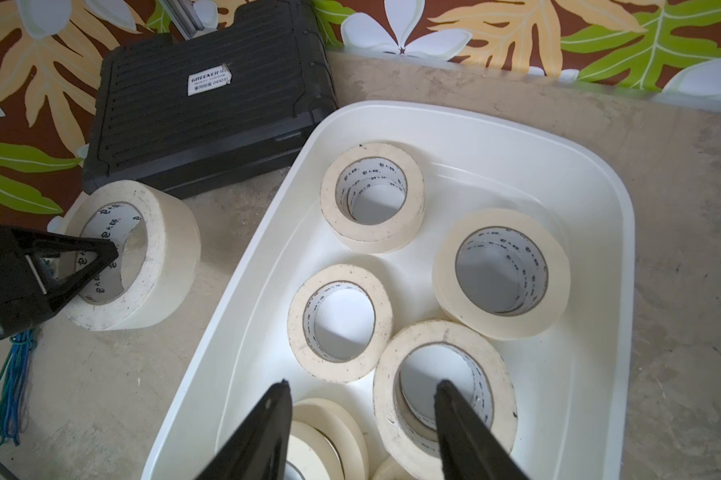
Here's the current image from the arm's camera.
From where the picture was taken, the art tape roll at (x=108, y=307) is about 214mm away.
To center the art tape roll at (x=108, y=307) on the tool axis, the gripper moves 198mm left and 50mm down.
